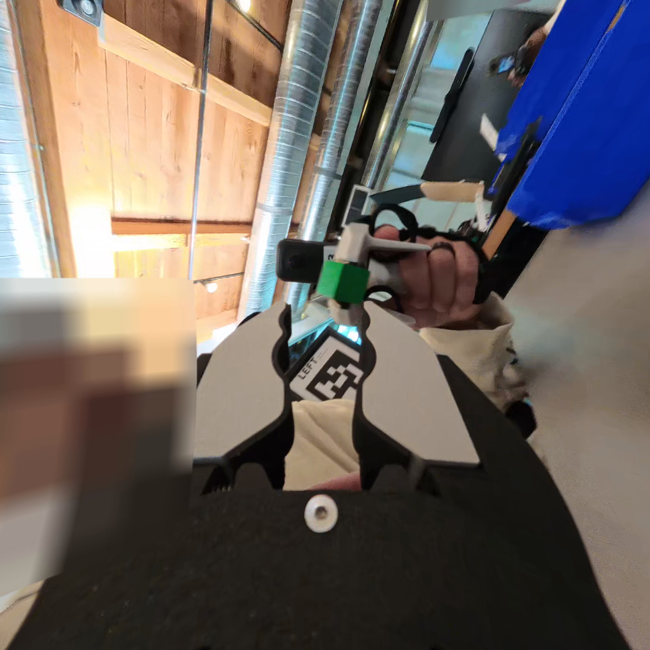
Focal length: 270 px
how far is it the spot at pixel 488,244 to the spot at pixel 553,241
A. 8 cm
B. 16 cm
B
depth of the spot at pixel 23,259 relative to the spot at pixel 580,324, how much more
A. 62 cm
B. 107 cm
B
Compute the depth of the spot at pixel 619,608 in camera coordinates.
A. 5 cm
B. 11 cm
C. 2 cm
B
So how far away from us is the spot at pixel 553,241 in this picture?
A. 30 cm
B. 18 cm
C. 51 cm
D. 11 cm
C
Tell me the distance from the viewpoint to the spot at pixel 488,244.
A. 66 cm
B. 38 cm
A
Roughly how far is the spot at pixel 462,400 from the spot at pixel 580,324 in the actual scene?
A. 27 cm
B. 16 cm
A
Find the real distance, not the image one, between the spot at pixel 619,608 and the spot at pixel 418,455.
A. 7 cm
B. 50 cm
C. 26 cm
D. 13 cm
D
